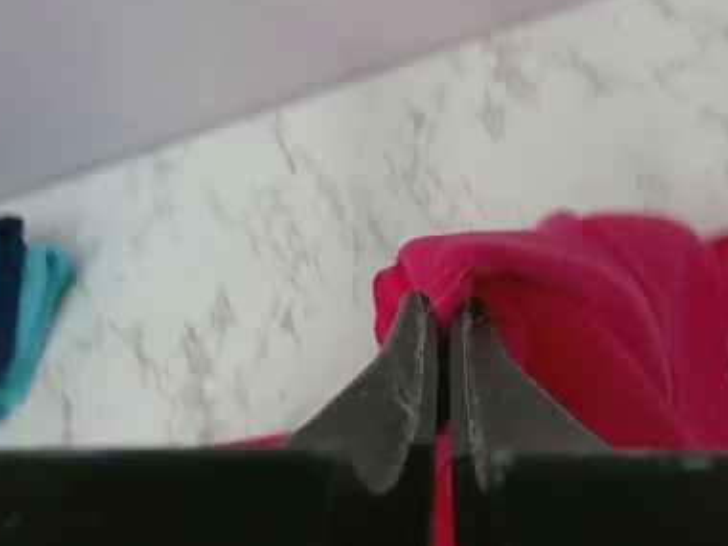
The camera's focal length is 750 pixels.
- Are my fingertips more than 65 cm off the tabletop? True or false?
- False
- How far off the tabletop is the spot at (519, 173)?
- Relative to the tabletop, the height of the spot at (519, 173) is 0.0 cm.
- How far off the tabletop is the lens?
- The lens's height over the tabletop is 54.0 cm.
